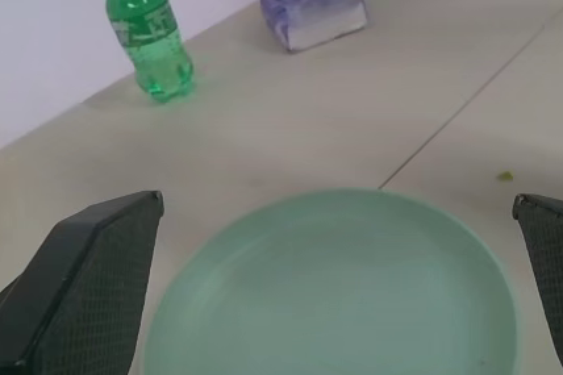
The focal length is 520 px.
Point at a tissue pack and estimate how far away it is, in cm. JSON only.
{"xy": [311, 7], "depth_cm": 56.0}
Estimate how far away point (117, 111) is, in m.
0.579
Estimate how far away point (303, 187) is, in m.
0.392
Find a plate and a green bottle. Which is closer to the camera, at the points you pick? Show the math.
Plate: at (330, 338), depth ≈ 28.1 cm
Green bottle: at (147, 21), depth ≈ 51.0 cm
Compare the depths: 28.1 < 51.0
Closer: plate
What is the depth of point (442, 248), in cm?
30.7
